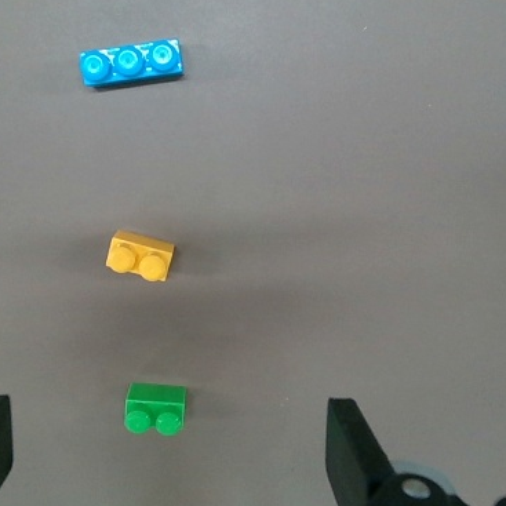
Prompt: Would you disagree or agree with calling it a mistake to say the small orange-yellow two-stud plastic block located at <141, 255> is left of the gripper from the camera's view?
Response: disagree

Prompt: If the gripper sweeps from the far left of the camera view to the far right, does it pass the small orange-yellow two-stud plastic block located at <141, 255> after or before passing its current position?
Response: before

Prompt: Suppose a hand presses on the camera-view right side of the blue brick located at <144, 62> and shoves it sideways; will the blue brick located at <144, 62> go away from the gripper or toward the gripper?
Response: away from the gripper

